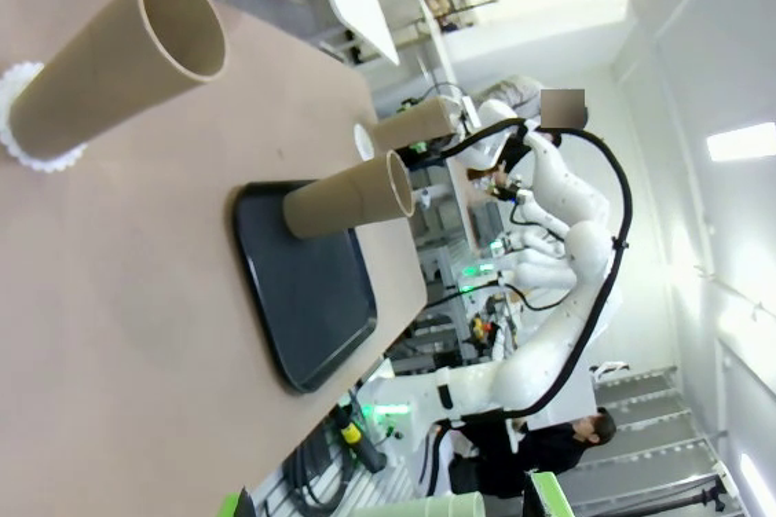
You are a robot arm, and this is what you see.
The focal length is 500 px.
Question: What's the spatial distance between the cup located at (370, 191) and the black tray located at (310, 285)? (in m)
Answer: 0.163

Question: Judging by the image, how wide do you think the cup located at (370, 191) is? (in m)
Answer: 0.072

Question: what length is the cup located at (370, 191)
(in m)
Answer: 0.170

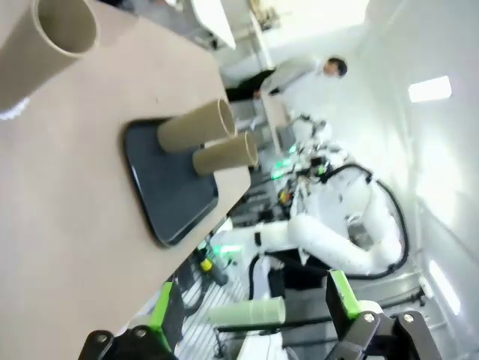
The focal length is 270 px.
Question: What's the spatial distance between the cup located at (210, 123) and the black tray located at (177, 196)? (in m)
Answer: 0.188

